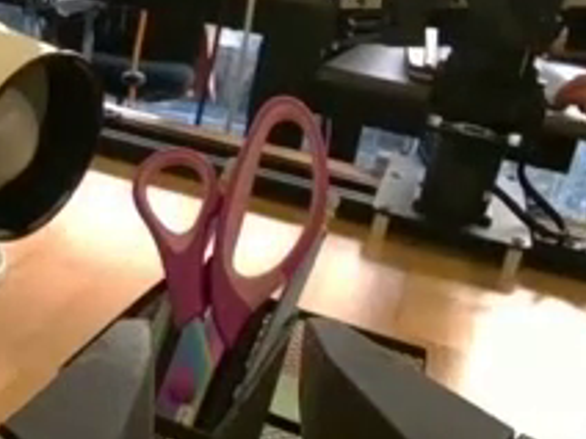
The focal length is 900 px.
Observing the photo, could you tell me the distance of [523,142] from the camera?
74.0cm

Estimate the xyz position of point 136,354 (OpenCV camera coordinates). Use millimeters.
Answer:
(-17, 14, 93)

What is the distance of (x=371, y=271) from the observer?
2.254ft

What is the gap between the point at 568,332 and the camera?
0.66 meters

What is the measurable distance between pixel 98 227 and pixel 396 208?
0.844 ft

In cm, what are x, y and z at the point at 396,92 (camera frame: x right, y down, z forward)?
(11.4, -14.8, 107.4)

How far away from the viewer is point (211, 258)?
334 millimetres

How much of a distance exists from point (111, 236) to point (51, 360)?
191 mm

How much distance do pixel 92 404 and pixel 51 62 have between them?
16.03 inches

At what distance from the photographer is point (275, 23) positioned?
1.09 metres

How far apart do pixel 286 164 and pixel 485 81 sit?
20.7 centimetres

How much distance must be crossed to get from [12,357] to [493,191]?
0.46 m

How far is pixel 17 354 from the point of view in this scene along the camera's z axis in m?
0.46

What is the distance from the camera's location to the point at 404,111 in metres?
1.08

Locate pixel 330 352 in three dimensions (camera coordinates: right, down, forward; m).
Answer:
(0.004, 0.014, 0.100)

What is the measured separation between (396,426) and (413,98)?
1.01 m

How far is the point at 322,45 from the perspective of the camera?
1086 mm

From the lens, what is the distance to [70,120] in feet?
1.67
